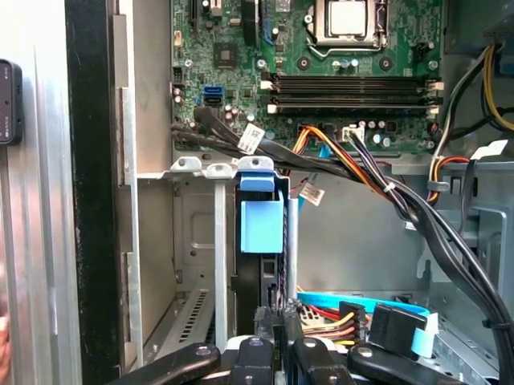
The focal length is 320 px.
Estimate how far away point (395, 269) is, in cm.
32.6
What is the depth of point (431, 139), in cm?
29.6
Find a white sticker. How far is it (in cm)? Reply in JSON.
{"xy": [252, 135], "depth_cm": 22.5}
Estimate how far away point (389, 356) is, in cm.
10.4
